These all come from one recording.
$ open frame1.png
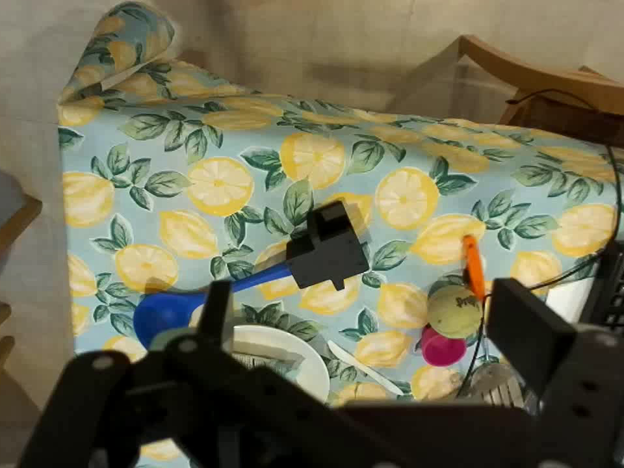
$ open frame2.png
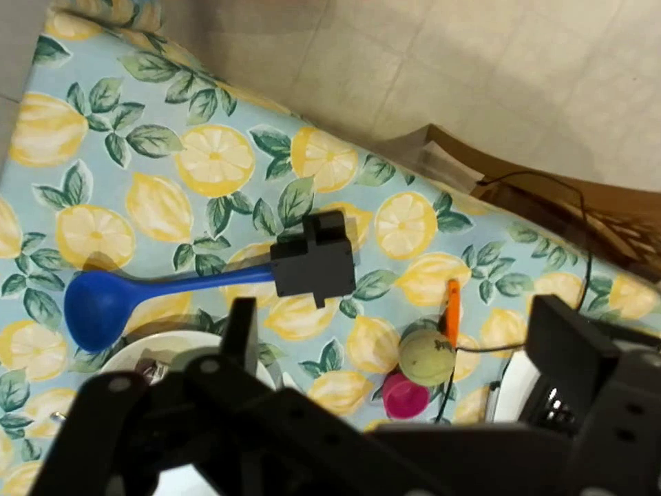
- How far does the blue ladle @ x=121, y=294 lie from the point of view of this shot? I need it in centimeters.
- ~52.4 cm.
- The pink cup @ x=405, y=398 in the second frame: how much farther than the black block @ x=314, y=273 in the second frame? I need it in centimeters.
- ~11.1 cm.
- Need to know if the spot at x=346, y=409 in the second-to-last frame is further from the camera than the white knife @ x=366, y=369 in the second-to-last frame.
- Nope.
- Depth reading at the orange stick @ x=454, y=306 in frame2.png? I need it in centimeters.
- ~61.8 cm.
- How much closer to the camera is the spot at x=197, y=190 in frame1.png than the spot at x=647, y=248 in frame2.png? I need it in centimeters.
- 24.7 cm.
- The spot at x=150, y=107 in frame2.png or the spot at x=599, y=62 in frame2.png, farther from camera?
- The spot at x=599, y=62 in frame2.png.
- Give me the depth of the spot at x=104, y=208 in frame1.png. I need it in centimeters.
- ~55.4 cm.
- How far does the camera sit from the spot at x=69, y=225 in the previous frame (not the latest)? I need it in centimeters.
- ~56.1 cm.
